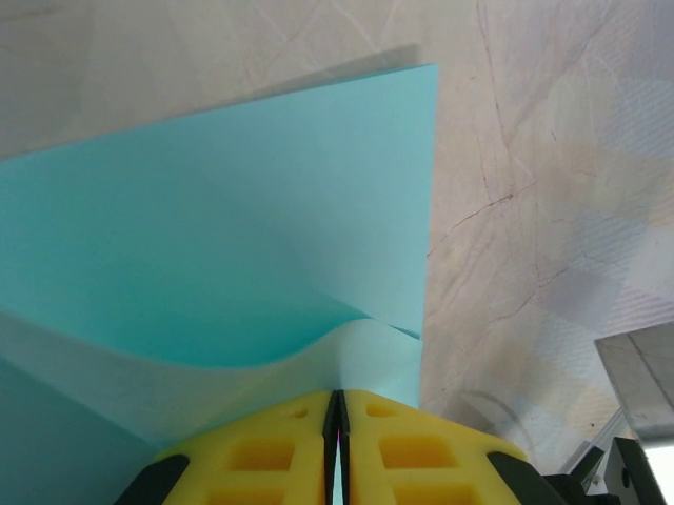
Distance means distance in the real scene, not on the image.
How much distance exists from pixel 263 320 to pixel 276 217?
0.018 meters

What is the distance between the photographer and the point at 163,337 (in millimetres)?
60

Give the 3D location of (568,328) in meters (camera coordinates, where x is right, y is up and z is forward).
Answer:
(0.116, -0.037, 0.201)

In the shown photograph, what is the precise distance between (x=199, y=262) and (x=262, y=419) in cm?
3.3

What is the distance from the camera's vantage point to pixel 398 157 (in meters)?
0.079

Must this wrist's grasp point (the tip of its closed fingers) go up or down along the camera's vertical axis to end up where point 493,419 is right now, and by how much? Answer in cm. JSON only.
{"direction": "down", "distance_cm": 3.5}

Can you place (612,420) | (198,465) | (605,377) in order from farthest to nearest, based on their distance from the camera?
(612,420) > (605,377) > (198,465)

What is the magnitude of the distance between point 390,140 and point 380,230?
0.058ft

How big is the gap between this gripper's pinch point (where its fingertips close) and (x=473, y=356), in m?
0.064

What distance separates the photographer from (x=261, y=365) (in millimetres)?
75

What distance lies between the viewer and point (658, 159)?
19.7 cm

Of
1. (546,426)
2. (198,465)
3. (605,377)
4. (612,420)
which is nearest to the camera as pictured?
(198,465)

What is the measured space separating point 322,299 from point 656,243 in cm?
28.4

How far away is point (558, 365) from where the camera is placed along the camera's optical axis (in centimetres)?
21.4

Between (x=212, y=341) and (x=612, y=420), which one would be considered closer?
(x=212, y=341)

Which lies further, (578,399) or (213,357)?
(578,399)

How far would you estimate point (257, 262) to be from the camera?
66 mm

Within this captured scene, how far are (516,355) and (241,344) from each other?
132mm

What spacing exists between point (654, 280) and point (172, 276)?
0.366 meters

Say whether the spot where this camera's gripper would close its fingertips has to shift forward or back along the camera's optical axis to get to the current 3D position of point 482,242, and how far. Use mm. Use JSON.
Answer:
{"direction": "forward", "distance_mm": 19}

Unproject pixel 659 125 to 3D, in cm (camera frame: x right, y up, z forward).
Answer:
(14.4, 5.6, 17.9)

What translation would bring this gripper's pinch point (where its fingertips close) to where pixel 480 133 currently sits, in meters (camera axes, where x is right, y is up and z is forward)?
(0.033, 0.063, 0.001)

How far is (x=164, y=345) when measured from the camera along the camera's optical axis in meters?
0.061

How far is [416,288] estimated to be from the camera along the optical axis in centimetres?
9.9

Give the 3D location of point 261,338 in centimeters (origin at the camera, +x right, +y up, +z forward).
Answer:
(-1.2, -1.5, 7.3)

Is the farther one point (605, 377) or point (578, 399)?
point (605, 377)

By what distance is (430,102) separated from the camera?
0.079m
